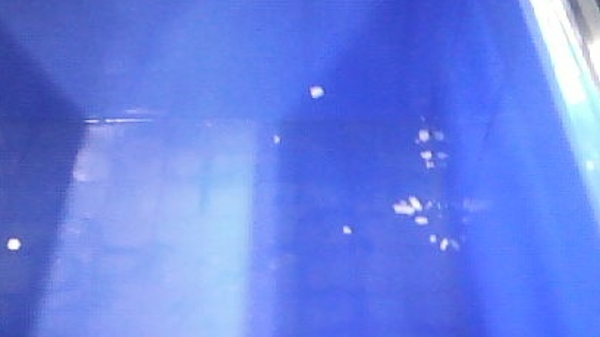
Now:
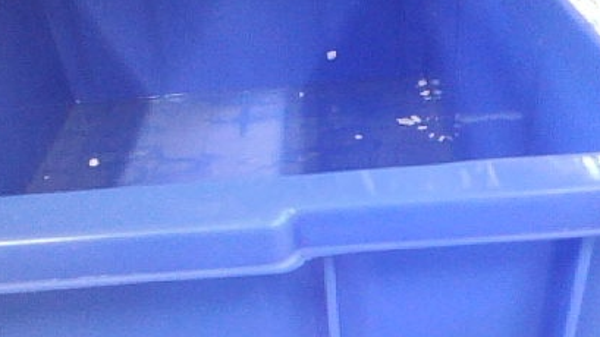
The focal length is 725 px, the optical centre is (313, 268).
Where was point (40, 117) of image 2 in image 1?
out of view
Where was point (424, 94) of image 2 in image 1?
[426, 157]
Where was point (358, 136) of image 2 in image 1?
[346, 230]
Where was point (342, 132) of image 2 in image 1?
[326, 219]
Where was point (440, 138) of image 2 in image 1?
[443, 244]
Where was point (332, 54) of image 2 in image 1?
[317, 92]
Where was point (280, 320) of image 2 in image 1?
out of view
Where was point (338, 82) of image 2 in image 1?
[322, 123]
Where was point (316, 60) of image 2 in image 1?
[297, 95]
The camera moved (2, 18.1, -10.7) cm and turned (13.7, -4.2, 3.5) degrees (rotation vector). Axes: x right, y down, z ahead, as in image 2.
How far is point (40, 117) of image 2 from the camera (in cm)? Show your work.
In image 1: out of view, so can't triangulate
Estimated depth ≈ 56.3 cm
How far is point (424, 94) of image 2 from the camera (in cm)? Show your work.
In image 1: (426, 157)
Lens distortion: small
Without the rotation = (426, 157) rotated by (-13.7, 4.2, -3.5) degrees = (478, 323)
Parallax in y = 323 - 94 = 229 px
Pixels from centre = 323 - 268 = 55 px
Depth = (focal length × move down - pixels from centre × move ahead) / parallax = (725 × 18.1 - 55 × (-10.7)) / 229 = (13122.5 - (-588.5)) / 229 = 13711 / 229 = 59.9 cm
